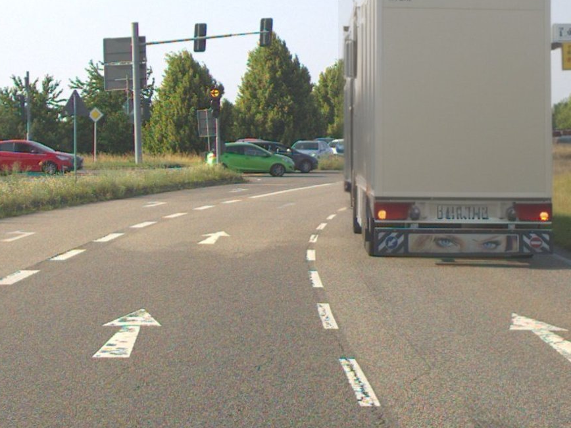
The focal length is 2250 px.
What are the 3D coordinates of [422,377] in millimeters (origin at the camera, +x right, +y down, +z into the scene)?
(925, 1095, 15301)

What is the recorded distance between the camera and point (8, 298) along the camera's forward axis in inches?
902

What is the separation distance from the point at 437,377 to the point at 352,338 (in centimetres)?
311

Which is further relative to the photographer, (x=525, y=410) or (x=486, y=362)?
(x=486, y=362)

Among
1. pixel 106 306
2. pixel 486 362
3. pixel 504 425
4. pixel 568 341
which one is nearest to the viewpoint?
pixel 504 425

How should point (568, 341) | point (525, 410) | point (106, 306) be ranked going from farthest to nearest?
point (106, 306) → point (568, 341) → point (525, 410)

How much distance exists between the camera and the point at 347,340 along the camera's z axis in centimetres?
1813

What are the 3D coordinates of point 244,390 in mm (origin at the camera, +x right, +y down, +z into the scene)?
(-261, 1115, 14370)

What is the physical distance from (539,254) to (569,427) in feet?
54.5

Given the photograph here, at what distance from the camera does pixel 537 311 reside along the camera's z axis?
21.5m

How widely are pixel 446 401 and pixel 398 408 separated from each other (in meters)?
0.51

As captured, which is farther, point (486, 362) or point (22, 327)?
point (22, 327)

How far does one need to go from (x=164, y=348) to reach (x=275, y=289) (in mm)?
7126

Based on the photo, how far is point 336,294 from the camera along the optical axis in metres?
23.7

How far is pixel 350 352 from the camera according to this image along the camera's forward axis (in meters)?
17.0

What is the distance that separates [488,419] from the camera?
42.7ft

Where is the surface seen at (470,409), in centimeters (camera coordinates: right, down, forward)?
(109, 116, 1341)

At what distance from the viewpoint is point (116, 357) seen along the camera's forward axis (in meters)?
16.5

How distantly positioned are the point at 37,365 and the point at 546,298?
29.2 feet

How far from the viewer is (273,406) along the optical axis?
13572 mm

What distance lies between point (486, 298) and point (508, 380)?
324 inches

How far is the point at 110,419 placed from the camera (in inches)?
507
